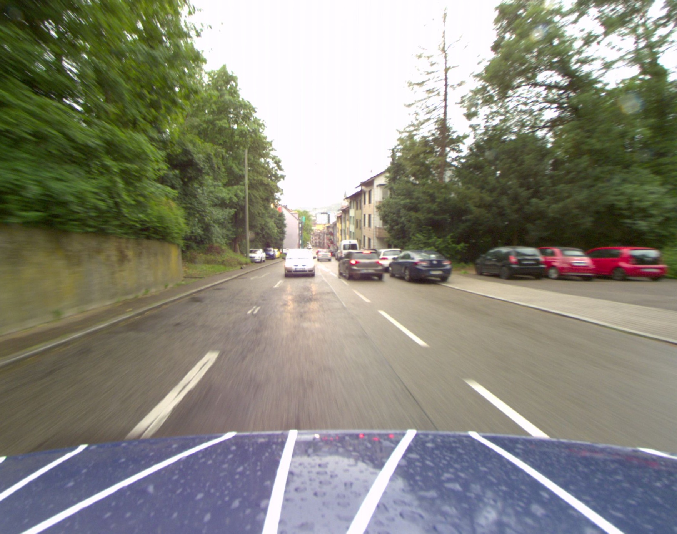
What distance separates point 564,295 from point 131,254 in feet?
45.5

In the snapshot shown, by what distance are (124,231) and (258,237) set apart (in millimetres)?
46496

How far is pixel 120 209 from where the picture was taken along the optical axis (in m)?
8.55

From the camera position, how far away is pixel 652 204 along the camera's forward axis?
908 inches

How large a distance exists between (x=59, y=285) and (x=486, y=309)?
1048 cm

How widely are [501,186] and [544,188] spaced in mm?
2030

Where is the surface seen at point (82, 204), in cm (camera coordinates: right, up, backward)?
(-554, 135, -684)

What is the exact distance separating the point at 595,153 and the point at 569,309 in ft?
62.2

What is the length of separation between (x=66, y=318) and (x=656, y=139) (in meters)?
31.0

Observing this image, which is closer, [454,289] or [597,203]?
[454,289]

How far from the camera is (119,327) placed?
7383 mm

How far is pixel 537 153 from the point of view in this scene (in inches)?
799

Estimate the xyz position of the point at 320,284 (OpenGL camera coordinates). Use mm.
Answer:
(-933, -749, -15778)

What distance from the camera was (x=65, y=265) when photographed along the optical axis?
23.7ft

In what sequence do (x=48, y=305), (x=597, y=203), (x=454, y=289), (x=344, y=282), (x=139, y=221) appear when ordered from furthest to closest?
(x=597, y=203)
(x=344, y=282)
(x=454, y=289)
(x=139, y=221)
(x=48, y=305)

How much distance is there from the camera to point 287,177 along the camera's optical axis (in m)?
48.8

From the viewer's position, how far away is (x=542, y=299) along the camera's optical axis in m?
11.7

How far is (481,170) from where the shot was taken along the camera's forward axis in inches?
881

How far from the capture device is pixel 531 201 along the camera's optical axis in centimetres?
2112

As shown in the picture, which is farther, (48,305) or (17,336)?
(48,305)

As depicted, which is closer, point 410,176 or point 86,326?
point 86,326

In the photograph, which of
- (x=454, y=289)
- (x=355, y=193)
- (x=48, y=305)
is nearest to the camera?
(x=48, y=305)

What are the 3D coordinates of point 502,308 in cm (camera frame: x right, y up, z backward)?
(436, -112, -1030)
